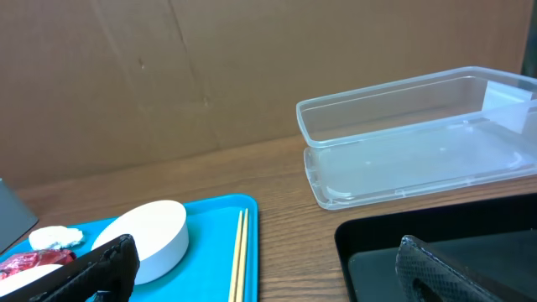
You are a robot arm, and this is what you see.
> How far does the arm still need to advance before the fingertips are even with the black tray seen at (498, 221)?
roughly 156 mm
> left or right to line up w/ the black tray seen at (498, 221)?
right
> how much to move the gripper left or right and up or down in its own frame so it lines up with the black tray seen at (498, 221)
right: 243 mm, down: 114 mm
